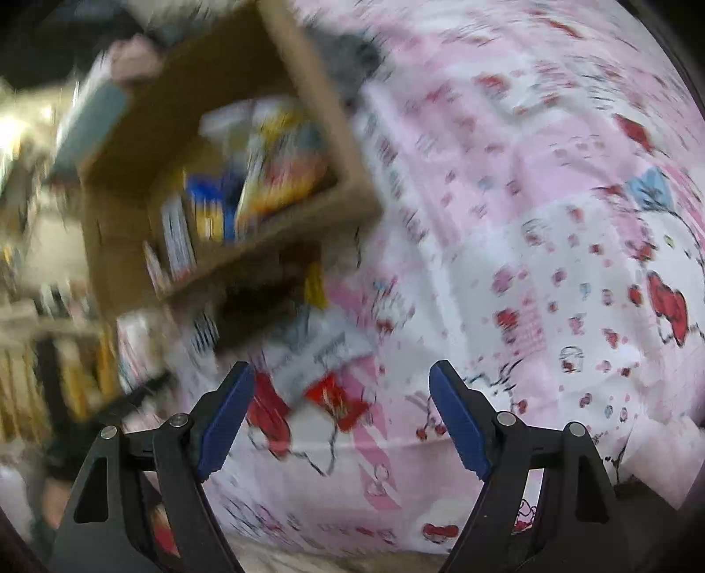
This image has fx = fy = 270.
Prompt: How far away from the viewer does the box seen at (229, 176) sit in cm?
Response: Estimated at 17.8cm.

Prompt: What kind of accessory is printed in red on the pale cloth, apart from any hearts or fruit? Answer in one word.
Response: Bow

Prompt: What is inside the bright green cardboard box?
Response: The cardboard box is brown, not green, and it holds several colourful packages.

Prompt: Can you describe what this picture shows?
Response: A gripper with two dark fingers is held over a bed-like surface covered in a patterned cloth, with an open container of packaged items and a few loose wrappers nearby.

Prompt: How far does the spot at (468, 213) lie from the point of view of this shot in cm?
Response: About 16.2cm.

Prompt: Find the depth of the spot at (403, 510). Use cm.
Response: 14.0cm.

